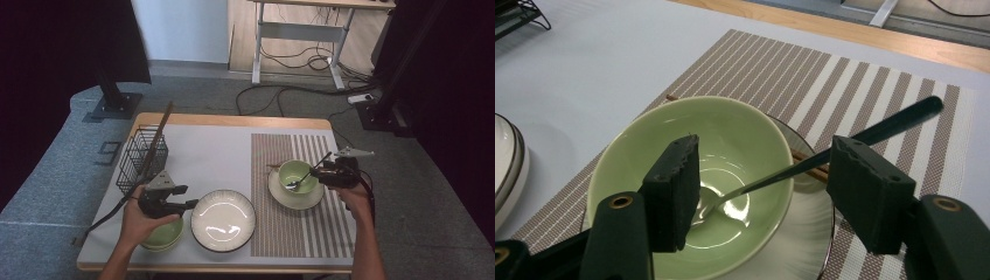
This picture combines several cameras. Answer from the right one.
* **farthest of the dark spoon seen at 822,156 and the green bowl seen at 737,162:** The green bowl
* **camera-to-point 672,105 distance:** 18.5 centimetres
* **point 827,21 z-depth:** 39.3 centimetres
* **true distance the green bowl seen at 737,162 to the dark spoon seen at 822,156:** 10.4 centimetres
* **point 709,212 camera distance:** 19.7 centimetres
* **distance camera to point 584,175:** 24.4 centimetres
